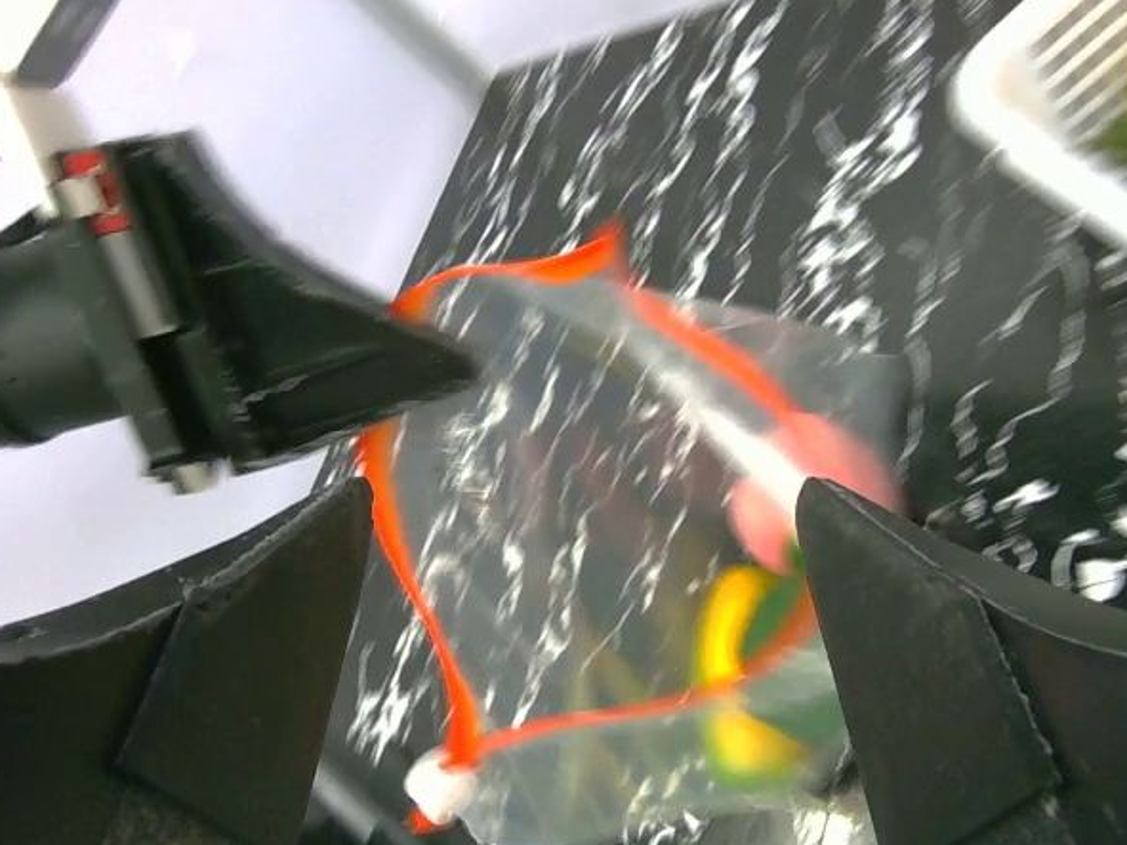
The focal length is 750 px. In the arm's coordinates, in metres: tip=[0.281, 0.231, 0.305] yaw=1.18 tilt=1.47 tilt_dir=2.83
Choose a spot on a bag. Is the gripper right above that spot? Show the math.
Bag: pixel (586, 525)
Spot straight below the gripper: (974, 710)
Offset right in the picture ≈ -0.220 m
Offset up in the picture ≈ 0.149 m
Picture right, in the arm's axes = (cos(yaw), sin(yaw)) = (cos(1.18), sin(1.18)) = (0.381, 0.925)
Picture up, in the arm's axes = (-sin(yaw), cos(yaw)) = (-0.925, 0.381)
Move = offset right · picture right + offset up · picture up = -0.220 · (0.381, 0.925) + 0.149 · (-0.925, 0.381) = (-0.222, -0.147) m
New position = tip + move = (0.281, 0.231) + (-0.222, -0.147) = (0.059, 0.084) m
Length of the move = √((-0.222)² + (-0.147)²) = 0.266 m
Lined up (within 0.02 m)? 0.266 ≥ 0.02, so no
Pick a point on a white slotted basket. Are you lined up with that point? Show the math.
White slotted basket: pixel (1044, 82)
Spot straight below the gripper: (974, 710)
Offset right in the picture ≈ 0.126 m
Offset up in the picture ≈ 0.261 m
Picture right, in the arm's axes = (cos(yaw), sin(yaw)) = (cos(1.18), sin(1.18)) = (0.381, 0.925)
Picture up, in the arm's axes = (-sin(yaw), cos(yaw)) = (-0.925, 0.381)
Move = offset right · picture right + offset up · picture up = 0.126 · (0.381, 0.925) + 0.261 · (-0.925, 0.381) = (-0.193, 0.216) m
New position = tip + move = (0.281, 0.231) + (-0.193, 0.216) = (0.088, 0.447) m
Length of the move = √((-0.193)² + 0.216²) = 0.290 m
Lined up (within 0.02 m)? 0.290 ≥ 0.02, so no
